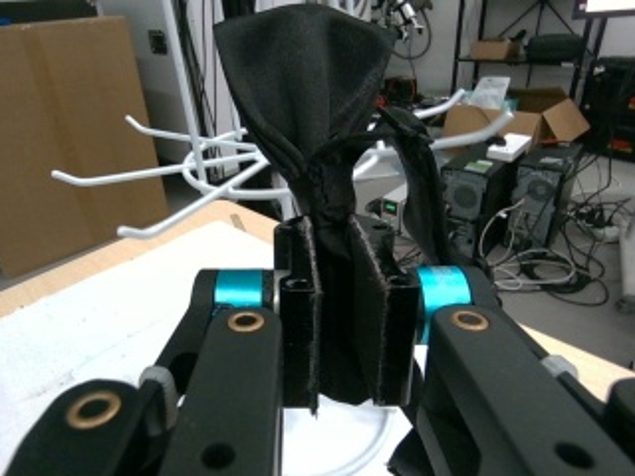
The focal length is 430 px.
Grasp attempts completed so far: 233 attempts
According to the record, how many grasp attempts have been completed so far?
233 attempts
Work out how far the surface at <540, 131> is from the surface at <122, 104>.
approx. 2061mm
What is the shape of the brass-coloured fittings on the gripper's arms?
The brass-coloured fittings are round and ring-shaped.
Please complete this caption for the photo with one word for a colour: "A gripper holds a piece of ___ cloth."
Black
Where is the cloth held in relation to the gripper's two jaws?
Between the two jaws
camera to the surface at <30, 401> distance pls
approx. 336mm
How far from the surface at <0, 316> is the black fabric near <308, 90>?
approx. 512mm
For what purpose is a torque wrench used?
A torque wrench is used to tighten a fastener to a specified torque.
